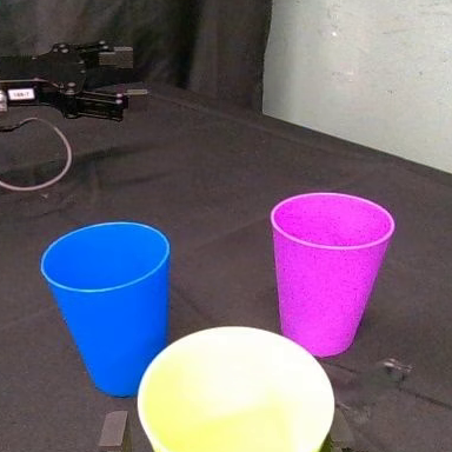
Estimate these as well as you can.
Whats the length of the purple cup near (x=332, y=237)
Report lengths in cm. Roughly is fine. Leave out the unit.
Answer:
10
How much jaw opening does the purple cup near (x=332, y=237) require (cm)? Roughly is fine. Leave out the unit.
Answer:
5
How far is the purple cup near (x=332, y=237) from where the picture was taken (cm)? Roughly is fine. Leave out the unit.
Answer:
29
